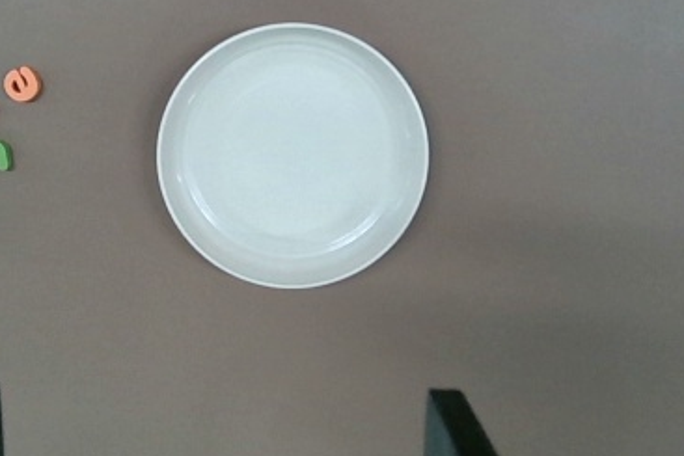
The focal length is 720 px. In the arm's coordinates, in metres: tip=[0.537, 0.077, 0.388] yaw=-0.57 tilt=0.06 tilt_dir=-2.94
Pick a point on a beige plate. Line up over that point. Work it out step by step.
Beige plate: pixel (293, 157)
Spot straight below the gripper: (269, 142)
Gap right in the image ≈ 0.018 m
Gap up in the image ≈ -0.013 m
Image right, in the arm's axes = (cos(yaw), sin(yaw)) = (cos(-0.57), sin(-0.57)) = (0.842, -0.540)
Image up, in the arm's axes = (-sin(yaw), cos(yaw)) = (0.540, 0.842)
Move = gap right · image right + gap up · image up = 0.018 · (0.842, -0.540) + (-0.013) · (0.540, 0.842) = (0.008, -0.021) m
Target = tip + move = (0.537, 0.077) + (0.008, -0.021) = (0.545, 0.056) m
Length of the move = √(0.008² + (-0.021)²) = 0.022 m
Lined up before the move (within 0.02 m)? 0.022 ≥ 0.02, so no
